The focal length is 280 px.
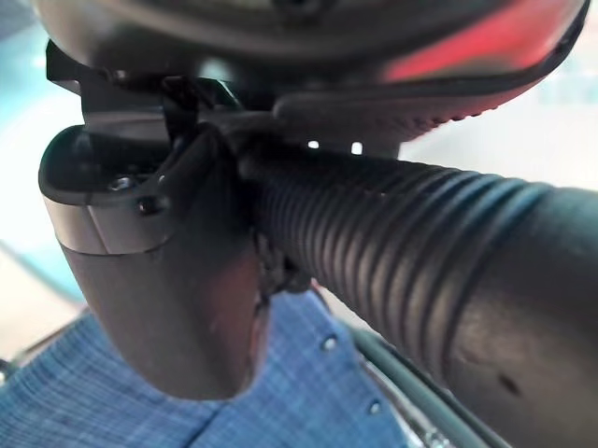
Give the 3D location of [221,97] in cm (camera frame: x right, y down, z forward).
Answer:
(-1.7, -3.0, 6.2)

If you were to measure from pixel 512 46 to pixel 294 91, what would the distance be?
38mm

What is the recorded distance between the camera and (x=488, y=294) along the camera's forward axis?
4.1 centimetres

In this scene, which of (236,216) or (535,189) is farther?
(236,216)

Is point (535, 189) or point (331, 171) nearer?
point (535, 189)

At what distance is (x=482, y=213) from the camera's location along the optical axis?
0.045 metres

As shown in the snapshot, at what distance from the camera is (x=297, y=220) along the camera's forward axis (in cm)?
6.8

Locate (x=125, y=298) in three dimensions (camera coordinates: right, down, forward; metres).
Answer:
(-0.038, 0.014, 0.063)

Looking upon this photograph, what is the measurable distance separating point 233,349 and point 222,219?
0.037 meters

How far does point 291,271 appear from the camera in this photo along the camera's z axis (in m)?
0.090

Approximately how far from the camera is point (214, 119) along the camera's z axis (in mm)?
66

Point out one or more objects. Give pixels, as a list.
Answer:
- ribbed black handle grip (420, 272)

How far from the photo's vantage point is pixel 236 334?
0.078 m

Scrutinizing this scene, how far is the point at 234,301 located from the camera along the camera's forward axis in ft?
0.248

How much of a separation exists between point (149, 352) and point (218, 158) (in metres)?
0.051

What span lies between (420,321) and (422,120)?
4.4cm

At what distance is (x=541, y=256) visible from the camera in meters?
0.039
